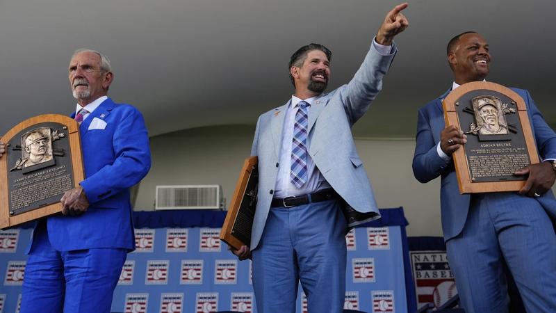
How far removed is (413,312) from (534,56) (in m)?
2.47

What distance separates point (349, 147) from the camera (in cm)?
221

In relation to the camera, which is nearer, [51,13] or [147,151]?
[147,151]

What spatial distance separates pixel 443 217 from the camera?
7.37ft

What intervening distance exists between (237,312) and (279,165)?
0.86 meters

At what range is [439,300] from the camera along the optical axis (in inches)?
214

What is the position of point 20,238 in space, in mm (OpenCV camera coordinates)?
(-2246, 718, 4965)

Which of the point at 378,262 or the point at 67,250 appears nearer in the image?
the point at 67,250

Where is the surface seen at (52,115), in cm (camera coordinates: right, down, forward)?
(-91, -16, 231)

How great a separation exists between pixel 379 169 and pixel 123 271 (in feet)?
10.5

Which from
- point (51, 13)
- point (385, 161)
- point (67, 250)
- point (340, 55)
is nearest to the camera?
point (67, 250)

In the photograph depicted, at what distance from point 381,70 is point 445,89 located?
3721 mm

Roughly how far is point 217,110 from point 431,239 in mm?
2510

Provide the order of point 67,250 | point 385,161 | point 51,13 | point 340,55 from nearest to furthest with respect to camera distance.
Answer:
1. point 67,250
2. point 51,13
3. point 340,55
4. point 385,161

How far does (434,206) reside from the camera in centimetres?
645

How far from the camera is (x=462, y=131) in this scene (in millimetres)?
2176

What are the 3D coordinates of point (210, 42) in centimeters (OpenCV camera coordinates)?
(-54, -93, 461)

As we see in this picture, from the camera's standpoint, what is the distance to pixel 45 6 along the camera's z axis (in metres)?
4.02

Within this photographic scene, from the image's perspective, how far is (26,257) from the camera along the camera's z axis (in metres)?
4.88

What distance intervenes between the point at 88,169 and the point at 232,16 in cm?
248

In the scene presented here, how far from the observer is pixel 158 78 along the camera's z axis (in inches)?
193

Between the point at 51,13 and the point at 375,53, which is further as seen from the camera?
the point at 51,13

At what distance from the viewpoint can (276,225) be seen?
7.23 feet
